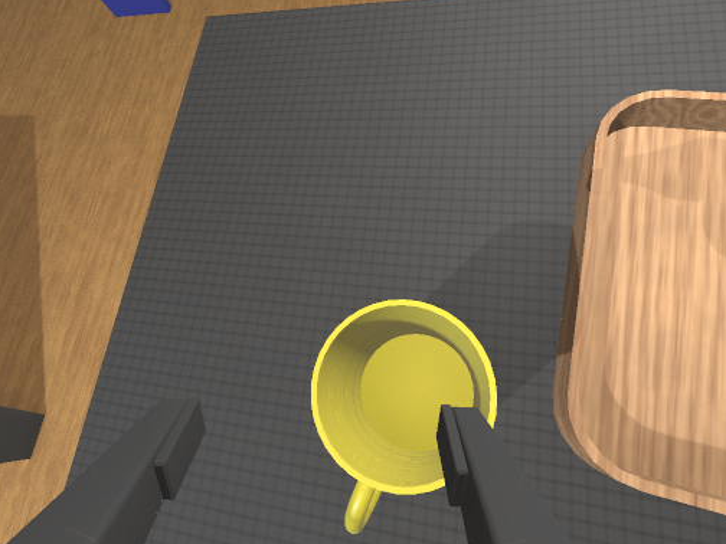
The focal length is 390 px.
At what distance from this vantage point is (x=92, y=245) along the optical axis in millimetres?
1420

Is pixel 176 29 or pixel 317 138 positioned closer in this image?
pixel 317 138

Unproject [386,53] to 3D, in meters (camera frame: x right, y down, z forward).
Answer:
(0.024, -0.220, 0.394)

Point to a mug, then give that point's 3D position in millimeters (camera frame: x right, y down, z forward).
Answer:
(395, 396), at (24, 94, 295)

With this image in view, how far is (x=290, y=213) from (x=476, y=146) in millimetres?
178

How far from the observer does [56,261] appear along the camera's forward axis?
1.432m

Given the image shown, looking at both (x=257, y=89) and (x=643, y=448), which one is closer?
(x=643, y=448)

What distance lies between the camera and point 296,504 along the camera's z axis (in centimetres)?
29.1

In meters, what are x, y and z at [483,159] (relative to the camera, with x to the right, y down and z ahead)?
(0.105, -0.098, 0.340)

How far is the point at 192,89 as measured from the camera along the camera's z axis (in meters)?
0.432

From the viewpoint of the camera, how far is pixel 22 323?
4.538 feet

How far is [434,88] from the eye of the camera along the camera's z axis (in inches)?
14.60

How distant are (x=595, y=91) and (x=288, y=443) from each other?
390mm

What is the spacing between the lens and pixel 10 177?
1604 mm

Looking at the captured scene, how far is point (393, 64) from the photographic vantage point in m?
0.388

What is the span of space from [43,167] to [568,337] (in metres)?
1.998

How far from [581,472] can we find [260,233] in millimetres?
312

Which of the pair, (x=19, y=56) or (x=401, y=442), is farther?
(x=19, y=56)
